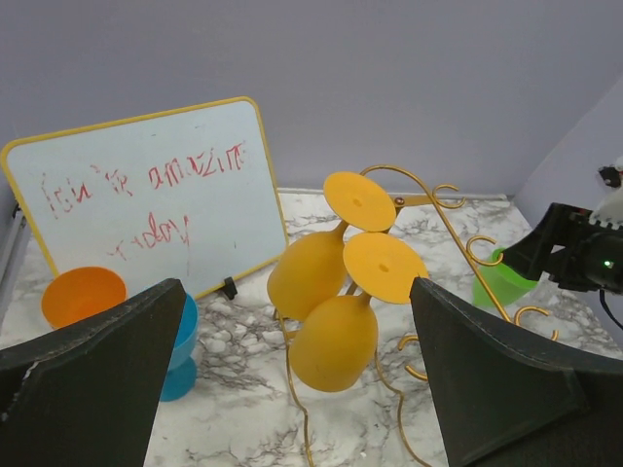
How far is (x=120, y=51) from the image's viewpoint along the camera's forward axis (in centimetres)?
56.3

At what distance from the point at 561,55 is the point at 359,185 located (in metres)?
0.654

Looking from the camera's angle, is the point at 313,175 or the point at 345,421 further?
the point at 313,175

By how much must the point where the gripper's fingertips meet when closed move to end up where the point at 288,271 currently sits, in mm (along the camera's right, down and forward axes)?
(-21, 17, 262)

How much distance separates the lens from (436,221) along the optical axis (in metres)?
0.908

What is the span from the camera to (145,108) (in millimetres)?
642

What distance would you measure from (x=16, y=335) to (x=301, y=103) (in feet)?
1.886

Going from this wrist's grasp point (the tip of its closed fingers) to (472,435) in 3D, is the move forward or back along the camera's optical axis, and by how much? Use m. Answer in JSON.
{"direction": "back", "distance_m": 0.055}

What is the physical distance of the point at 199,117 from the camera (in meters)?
0.556

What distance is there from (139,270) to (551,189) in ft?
3.219

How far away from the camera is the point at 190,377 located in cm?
53.6

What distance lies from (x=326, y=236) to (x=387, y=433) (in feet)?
1.135

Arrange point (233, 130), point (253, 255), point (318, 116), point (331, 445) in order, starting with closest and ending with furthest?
point (331, 445), point (233, 130), point (253, 255), point (318, 116)

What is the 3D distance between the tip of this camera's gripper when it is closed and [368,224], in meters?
0.203

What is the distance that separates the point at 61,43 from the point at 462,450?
68.1cm

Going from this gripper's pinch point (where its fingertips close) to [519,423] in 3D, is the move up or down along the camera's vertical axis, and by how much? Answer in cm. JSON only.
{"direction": "down", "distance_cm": 1.7}

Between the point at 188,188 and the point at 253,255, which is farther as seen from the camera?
the point at 253,255

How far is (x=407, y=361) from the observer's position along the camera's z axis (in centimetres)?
64.6

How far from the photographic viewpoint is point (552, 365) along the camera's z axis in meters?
0.066

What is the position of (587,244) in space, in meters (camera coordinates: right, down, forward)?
(0.316, 0.007, 0.438)

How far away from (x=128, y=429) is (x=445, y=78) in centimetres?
78.2

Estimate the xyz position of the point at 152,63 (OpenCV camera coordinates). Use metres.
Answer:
(-0.252, -0.271, 0.587)

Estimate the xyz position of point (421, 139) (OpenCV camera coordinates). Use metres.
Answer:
(0.234, -0.217, 0.838)

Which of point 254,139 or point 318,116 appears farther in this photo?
point 318,116

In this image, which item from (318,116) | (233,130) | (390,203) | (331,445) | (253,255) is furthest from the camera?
(318,116)

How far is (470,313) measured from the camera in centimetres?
10.4

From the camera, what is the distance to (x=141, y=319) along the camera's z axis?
112mm
